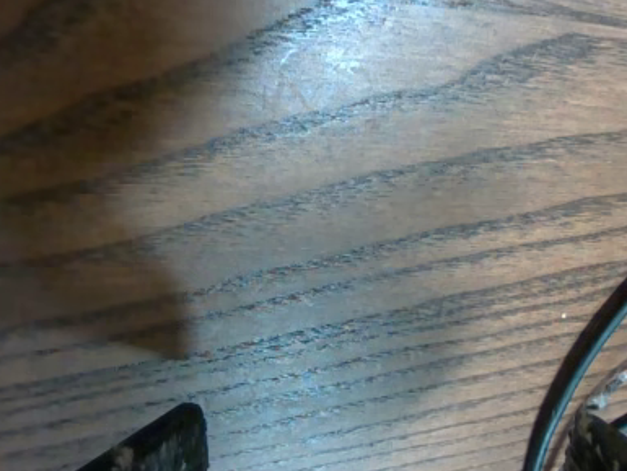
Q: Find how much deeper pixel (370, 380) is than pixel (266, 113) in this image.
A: about 2.7 cm
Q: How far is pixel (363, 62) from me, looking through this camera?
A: about 9.4 cm
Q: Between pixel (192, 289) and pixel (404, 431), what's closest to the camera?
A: pixel (192, 289)
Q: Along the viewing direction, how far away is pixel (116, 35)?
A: about 8.7 cm
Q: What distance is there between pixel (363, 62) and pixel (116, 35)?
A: about 3.9 cm
